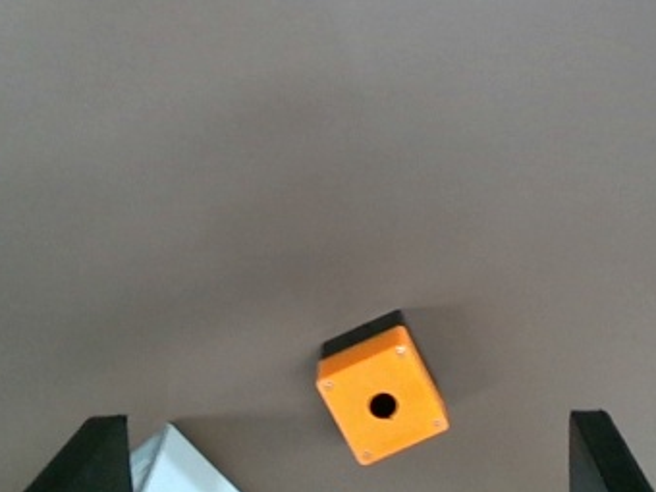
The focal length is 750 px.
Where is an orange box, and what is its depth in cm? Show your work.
Location: (377, 384)
Endpoints: (350, 333), (407, 446)
Apparent size = sqrt((407 - 350)**2 + (446 - 333)**2) = 127 px
Actual size ~ 9.4 cm
Depth = focal length * actual size / apparent size = 750 * 9.4 / 127 = 55.5 cm
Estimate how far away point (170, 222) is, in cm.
57.1
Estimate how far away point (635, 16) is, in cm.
55.4
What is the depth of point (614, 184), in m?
0.580
